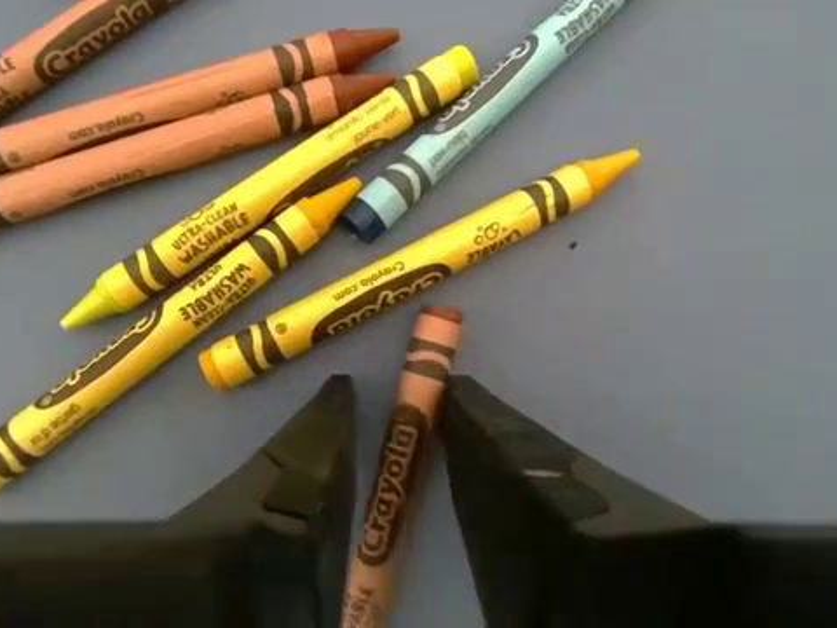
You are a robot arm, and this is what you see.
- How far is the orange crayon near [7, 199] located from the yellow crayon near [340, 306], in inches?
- 2.5 inches.
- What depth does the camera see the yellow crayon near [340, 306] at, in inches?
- 4.1 inches.
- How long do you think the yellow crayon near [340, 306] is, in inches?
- 3.7 inches.
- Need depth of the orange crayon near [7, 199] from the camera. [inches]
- 4.1 inches.
